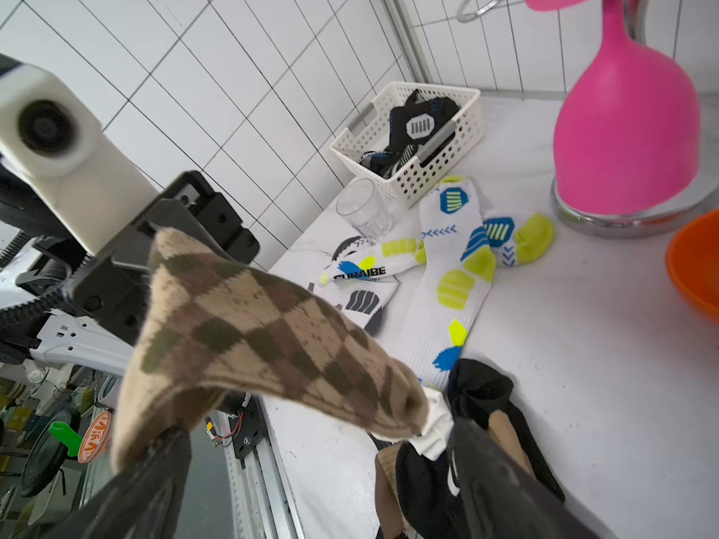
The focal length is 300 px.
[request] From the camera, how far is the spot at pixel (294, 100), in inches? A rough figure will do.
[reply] about 27 inches
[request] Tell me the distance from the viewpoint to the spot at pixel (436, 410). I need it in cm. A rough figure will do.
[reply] about 35 centimeters
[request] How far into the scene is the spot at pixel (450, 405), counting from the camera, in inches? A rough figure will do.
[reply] about 14 inches
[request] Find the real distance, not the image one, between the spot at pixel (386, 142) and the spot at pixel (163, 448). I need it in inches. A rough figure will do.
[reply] about 31 inches
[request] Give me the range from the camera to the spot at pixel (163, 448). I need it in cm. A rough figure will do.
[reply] about 7 centimeters
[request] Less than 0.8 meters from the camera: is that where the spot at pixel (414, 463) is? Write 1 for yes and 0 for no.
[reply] 1
